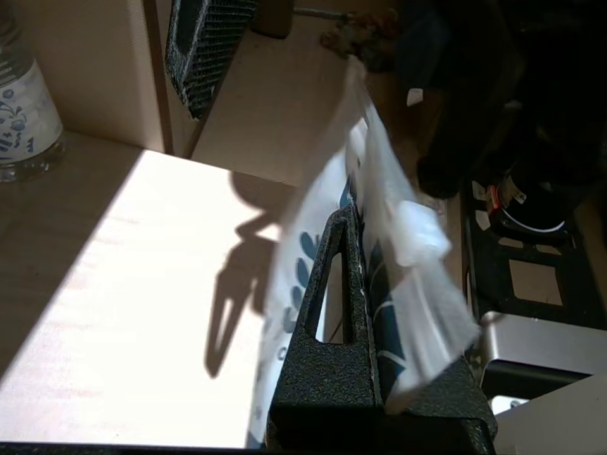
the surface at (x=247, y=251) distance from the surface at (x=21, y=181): 6.8 inches
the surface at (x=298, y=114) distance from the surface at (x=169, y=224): 53.0 inches
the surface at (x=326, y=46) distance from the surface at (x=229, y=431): 76.2 inches
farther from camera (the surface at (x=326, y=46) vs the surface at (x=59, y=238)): the surface at (x=326, y=46)
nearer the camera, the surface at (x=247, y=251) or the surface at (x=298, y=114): the surface at (x=247, y=251)
